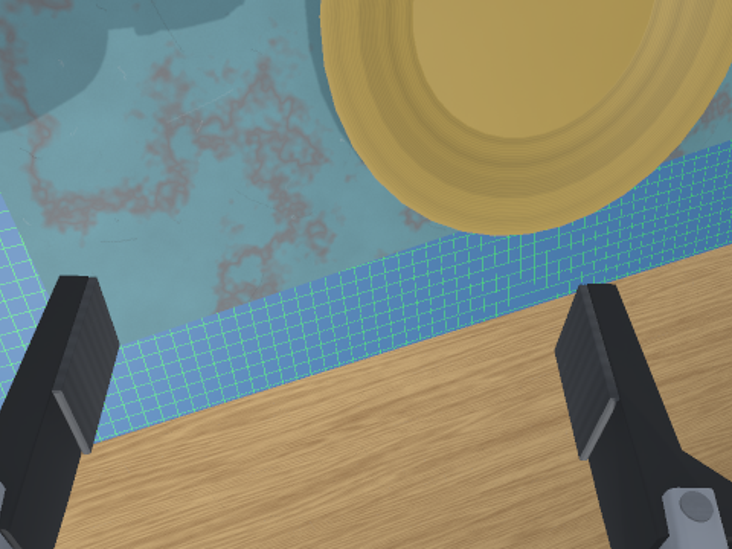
Which is farther out, the plate at <522, 98> or pixel <484, 534>? Answer in JSON. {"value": "pixel <484, 534>"}
closest to cam between pixel <168, 249> and pixel <668, 185>? Answer in JSON. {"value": "pixel <168, 249>"}
Which of these is closer to the viewer: pixel <568, 240> or pixel <256, 26>? Answer in JSON. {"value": "pixel <256, 26>"}
how far away is pixel <507, 179> from the camera in this shot
[inches] Answer in JSON. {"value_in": 17.1}
